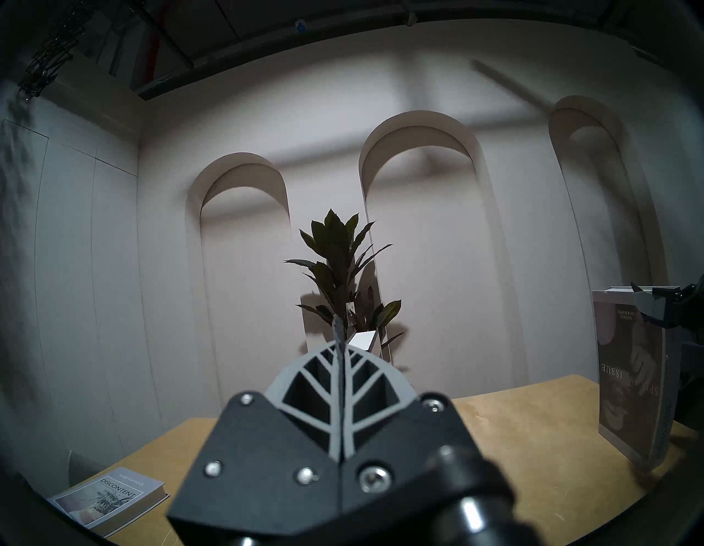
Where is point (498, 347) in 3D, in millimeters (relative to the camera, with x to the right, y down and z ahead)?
(1000, 495, 1645)

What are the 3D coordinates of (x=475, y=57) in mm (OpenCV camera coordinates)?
(927, -1515, 1626)

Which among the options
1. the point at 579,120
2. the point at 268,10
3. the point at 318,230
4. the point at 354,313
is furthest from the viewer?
the point at 268,10

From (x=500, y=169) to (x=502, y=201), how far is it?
208 mm

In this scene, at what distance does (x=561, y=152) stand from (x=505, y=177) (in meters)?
0.661

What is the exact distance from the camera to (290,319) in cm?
185.1

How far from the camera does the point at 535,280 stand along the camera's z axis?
147.3cm

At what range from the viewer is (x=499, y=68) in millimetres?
1596

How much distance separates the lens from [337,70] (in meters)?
1.762

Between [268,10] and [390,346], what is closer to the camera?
[390,346]

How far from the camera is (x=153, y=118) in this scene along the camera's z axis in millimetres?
1963

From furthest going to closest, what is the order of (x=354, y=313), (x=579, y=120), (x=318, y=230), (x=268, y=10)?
(x=268, y=10) > (x=579, y=120) > (x=354, y=313) > (x=318, y=230)

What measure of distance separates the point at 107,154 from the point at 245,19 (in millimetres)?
2820

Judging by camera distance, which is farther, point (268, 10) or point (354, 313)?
point (268, 10)

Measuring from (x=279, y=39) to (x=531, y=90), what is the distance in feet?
6.199

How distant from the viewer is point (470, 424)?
21.68 inches

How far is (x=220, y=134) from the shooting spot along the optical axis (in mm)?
1851

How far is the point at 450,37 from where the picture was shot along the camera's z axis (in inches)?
65.42

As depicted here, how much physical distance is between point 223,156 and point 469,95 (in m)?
1.750

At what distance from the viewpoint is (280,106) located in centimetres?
180.2

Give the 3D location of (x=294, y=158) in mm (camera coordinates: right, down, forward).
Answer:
(-338, -756, 1751)

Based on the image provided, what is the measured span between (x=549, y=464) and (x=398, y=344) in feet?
4.679
